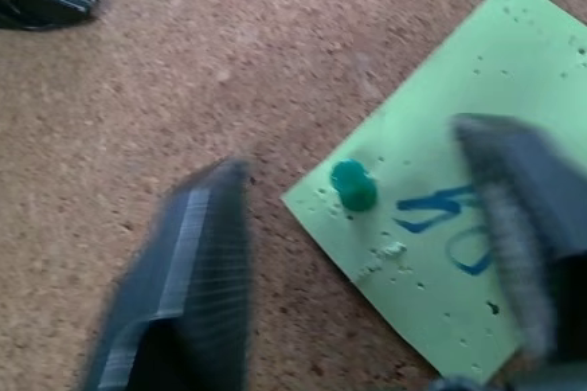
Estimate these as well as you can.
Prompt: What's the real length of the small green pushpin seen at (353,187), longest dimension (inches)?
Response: 0.5 inches

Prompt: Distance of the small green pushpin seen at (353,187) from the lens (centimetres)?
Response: 10.9 centimetres

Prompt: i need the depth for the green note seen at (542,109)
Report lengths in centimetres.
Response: 11.7 centimetres

